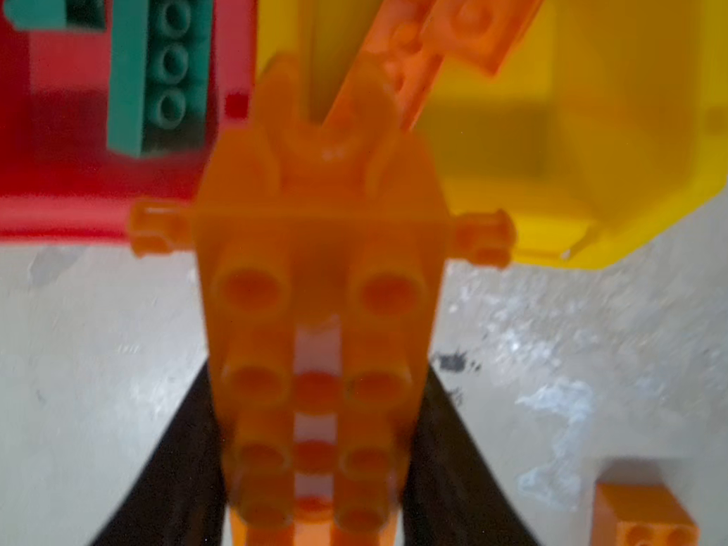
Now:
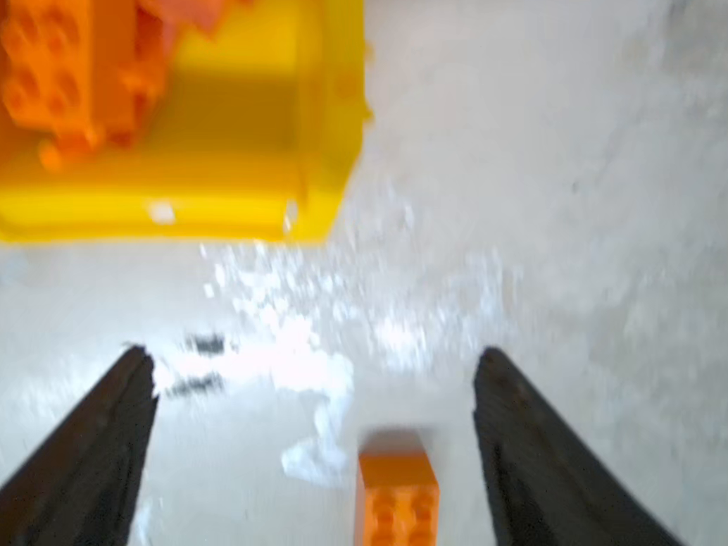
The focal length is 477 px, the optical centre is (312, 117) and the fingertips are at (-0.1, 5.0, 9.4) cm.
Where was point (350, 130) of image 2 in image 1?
[718, 167]
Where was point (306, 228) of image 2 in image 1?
[598, 256]
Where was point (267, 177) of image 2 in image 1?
[555, 205]
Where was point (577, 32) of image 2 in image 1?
out of view
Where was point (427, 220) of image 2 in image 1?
[676, 247]
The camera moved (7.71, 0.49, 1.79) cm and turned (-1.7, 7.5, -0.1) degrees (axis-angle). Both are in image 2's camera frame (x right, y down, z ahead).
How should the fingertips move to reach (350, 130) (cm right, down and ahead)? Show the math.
In image 1: (718, 167)
Lens distortion: small
Without the rotation = (718, 167) rotated by (1.7, -7.5, 0.1) degrees = (620, 149)
Shift in x = 620 - 350 = 270 px
Pixels from centre = 620 - 312 = 308 px
Depth = (focal length * move right - pixels from centre * move ahead) / shift = (477 * 7.71 - 308 * 1.79) / 270 = (3677.67 - 551.32) / 270 = 3126.35 / 270 = 11.6 cm
Right of the camera = (x - centre x) * depth / focal length = (350 - 312) * 11.6 / 477 = 0.9 cm
Down from the camera = (y - centre y) * depth / focal length = (130 - 117) * 11.6 / 477 = 0.3 cm
Offset = (right, down, depth) - fingertips = (0.9, 0.3, 11.6) - (-0.1, 5.0, 9.4) = (1.0, -4.7, 2.2) cm
Is that point where the fingertips would close? no
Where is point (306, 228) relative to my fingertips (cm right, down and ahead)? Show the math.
In image 1: (598, 256)
Lens distortion: small
Without the rotation = (598, 256) rotated by (1.7, -7.5, 0.1) degrees = (517, 233)
Shift in x = 517 - 306 = 211 px
Pixels from centre = 517 - 312 = 205 px
Depth = (focal length * move right - pixels from centre * move ahead) / shift = (477 * 7.71 - 205 * 1.79) / 211 = (3677.67 - 366.95) / 211 = 3310.72 / 211 = 15.7 cm
Right of the camera ~ -0.2 cm
Down from the camera ~ 3.4 cm
Offset = (right, down, depth) - fingertips = (-0.2, 3.4, 15.7) - (-0.1, 5.0, 9.4) = (-0.1, -1.6, 6.3) cm
Is that point where the fingertips would close? no
